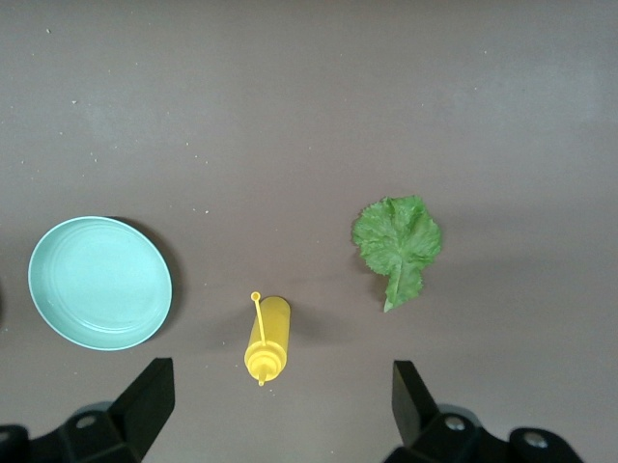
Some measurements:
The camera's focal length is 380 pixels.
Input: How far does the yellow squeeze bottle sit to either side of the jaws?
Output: left 3.6 centimeters
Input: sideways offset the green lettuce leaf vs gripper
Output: right 13.3 centimeters
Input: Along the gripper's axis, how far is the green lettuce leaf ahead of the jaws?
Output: around 36.4 centimeters
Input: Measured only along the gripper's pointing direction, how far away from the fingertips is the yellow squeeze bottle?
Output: around 23.8 centimeters
